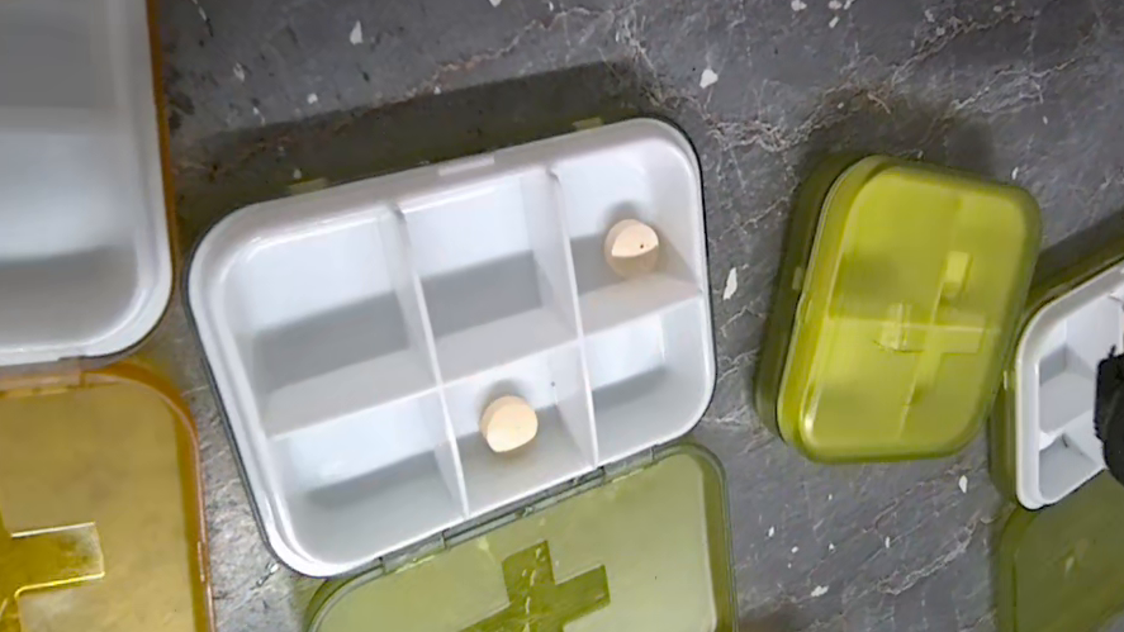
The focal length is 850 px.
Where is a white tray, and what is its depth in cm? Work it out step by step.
Pixel: (423, 291)
Edges: (224, 407), (707, 286)
Span in the image = √((707 − 224)² + (407 − 286)²) = 498 px
True span ≈ 9.1 cm
Depth = focal length × true span / span in the image = 850 × 9.1 / 498 = 15.5 cm
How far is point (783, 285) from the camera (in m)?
0.203
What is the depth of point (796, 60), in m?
0.191
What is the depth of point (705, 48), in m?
0.179
